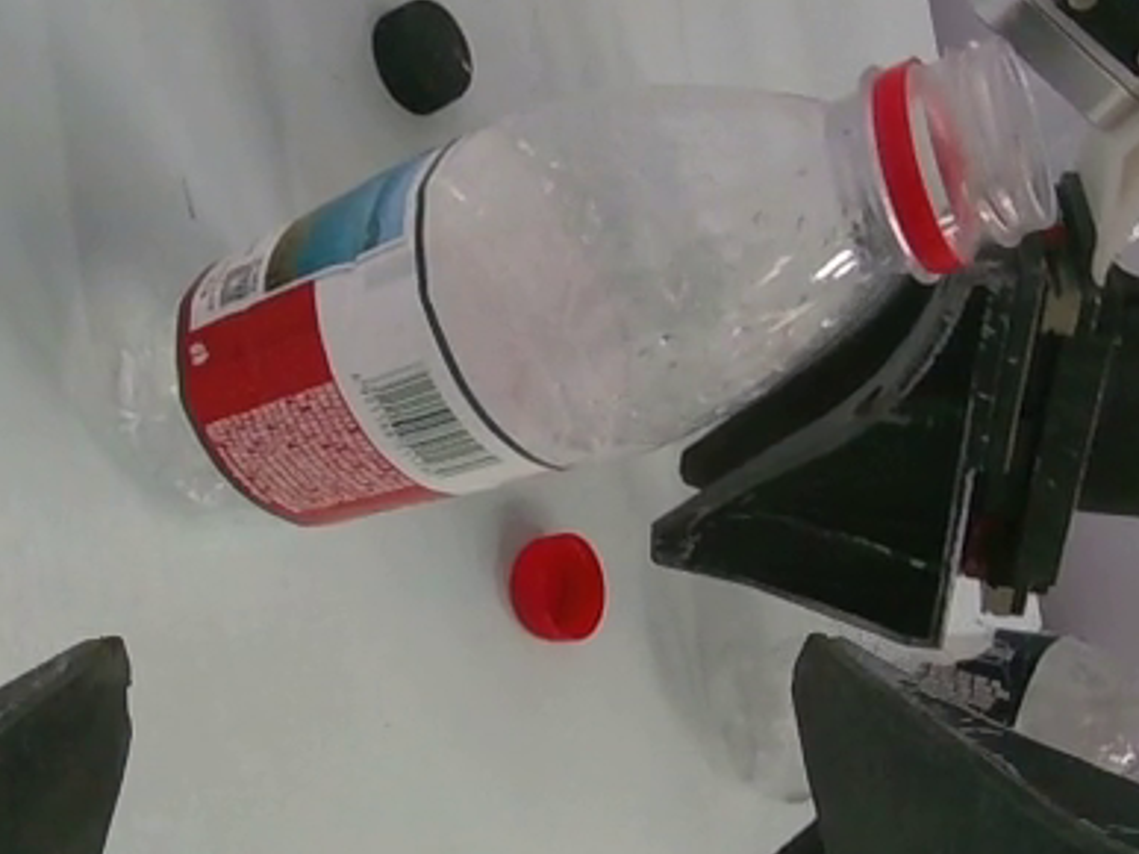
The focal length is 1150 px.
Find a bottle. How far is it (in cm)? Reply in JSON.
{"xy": [569, 287], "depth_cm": 18.5}
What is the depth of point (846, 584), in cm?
30.1
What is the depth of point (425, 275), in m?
0.190
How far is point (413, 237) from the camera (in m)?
0.192
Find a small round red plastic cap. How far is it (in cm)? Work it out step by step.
Position in the image: (557, 581)
Edge pixels: (557, 534), (557, 640)
Size in the image = 640 - 534 = 106 px
Physical size ≈ 3.2 cm
Depth = focal length · physical size / size in the image = 1150 · 3.2 / 106 = 34.7 cm
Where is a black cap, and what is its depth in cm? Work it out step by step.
Position in the image: (419, 45)
Edge pixels: (398, 7), (446, 105)
Size in the image = √((446 - 398)² + (105 - 7)²) = 109 px
Physical size ≈ 2.9 cm
Depth = focal length · physical size / size in the image = 1150 · 2.9 / 109 = 30.6 cm
